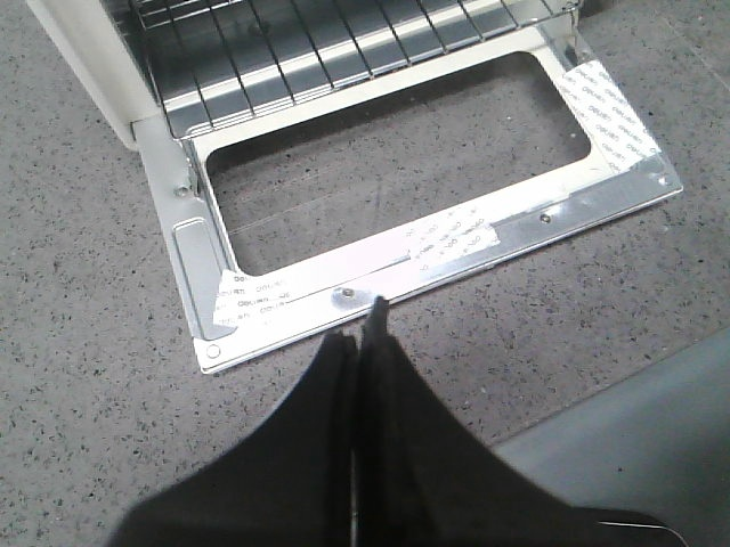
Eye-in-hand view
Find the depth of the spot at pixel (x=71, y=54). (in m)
about 0.273 m
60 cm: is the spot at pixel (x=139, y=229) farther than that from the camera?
no
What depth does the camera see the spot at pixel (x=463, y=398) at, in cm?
about 30.8 cm
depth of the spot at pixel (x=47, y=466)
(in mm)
about 298 mm
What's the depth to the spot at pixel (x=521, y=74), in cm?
about 40.4 cm
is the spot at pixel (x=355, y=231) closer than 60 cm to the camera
yes
